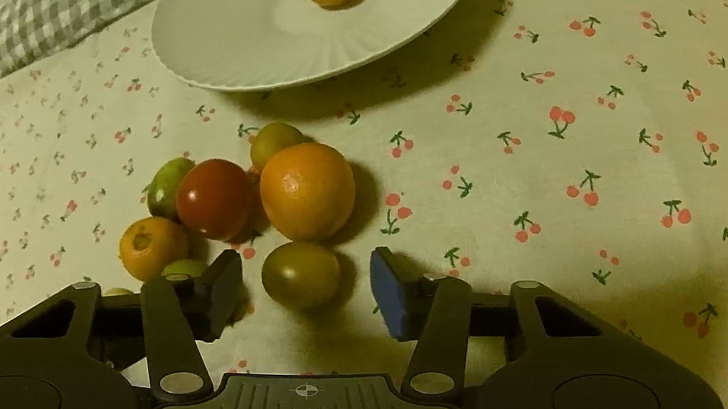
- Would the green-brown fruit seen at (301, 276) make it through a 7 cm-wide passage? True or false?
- true
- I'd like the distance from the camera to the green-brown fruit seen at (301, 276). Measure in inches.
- Depth: 6.3 in.
